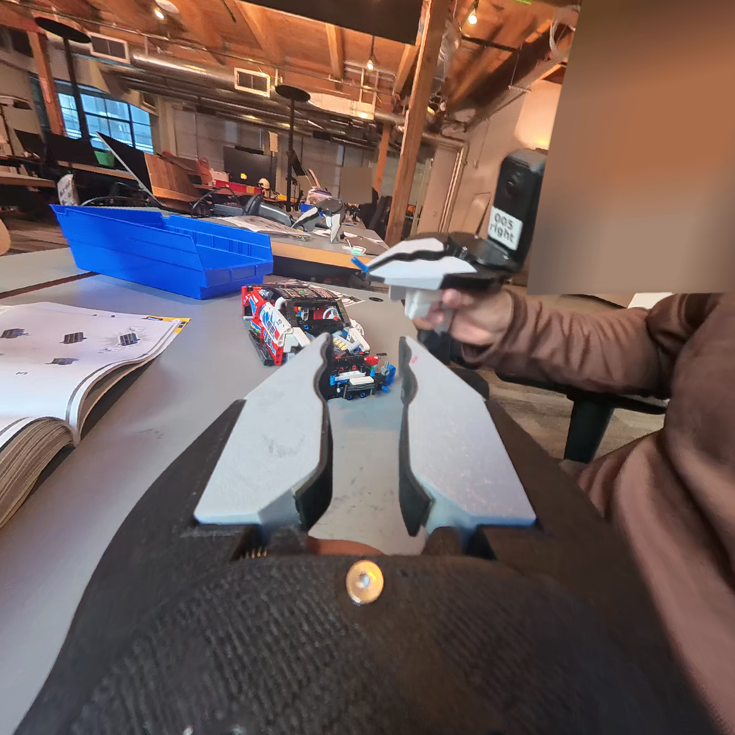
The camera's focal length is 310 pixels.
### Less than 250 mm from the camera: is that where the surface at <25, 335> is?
No

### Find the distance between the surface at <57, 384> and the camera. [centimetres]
About 21.6 cm

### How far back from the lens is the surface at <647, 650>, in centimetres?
About 4.6 cm

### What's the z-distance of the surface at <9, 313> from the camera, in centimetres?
About 35.9 cm

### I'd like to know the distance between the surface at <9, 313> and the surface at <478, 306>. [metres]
About 0.534 m

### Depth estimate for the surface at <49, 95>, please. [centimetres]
About 494.5 cm

